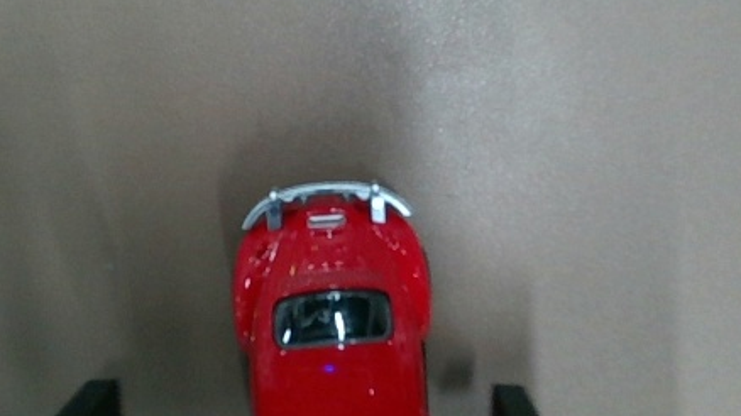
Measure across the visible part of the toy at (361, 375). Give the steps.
Real size ≈ 3.5 cm
Endpoints: (250, 380), (424, 373)
Apparent size = sqrt((424 - 250)^2 + (380 - 373)^2) = 174 px
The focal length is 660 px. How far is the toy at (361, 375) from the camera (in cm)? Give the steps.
Distance from the camera = focal length * real size / apparent size = 660 * 3.5 / 174 = 13.3 cm
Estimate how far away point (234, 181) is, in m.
0.165
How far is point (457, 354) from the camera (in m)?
0.175
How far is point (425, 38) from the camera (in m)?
0.163
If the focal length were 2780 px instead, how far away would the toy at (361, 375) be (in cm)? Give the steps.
Distance from the camera = focal length * real size / apparent size = 2780 * 3.5 / 174 = 55.9 cm
